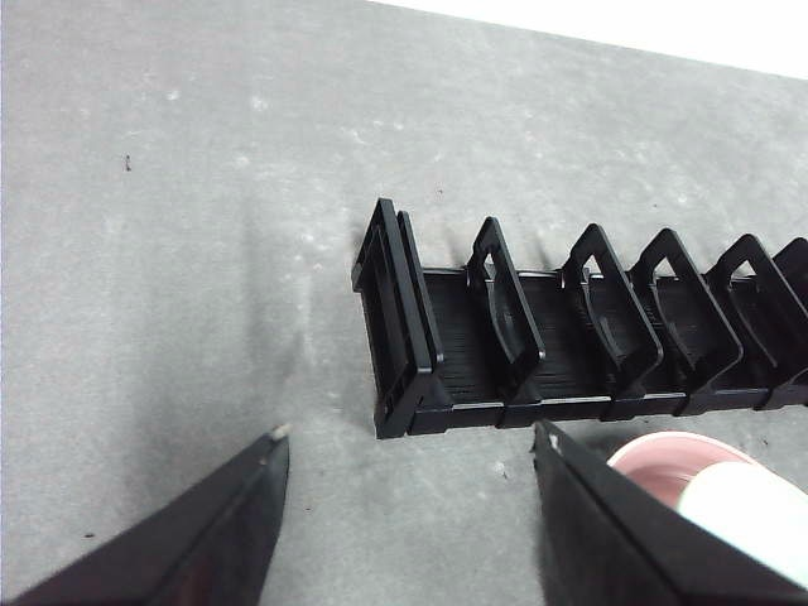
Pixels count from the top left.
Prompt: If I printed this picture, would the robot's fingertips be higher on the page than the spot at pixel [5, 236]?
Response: No.

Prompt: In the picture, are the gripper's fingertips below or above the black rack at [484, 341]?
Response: The gripper's fingertips appear below the black rack at [484, 341] in the picture.

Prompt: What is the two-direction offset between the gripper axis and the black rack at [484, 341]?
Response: Move the gripper 0.047 meters to the right and 0.091 meters down.

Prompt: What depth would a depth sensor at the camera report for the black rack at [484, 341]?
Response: Looks like 0.392 meters.

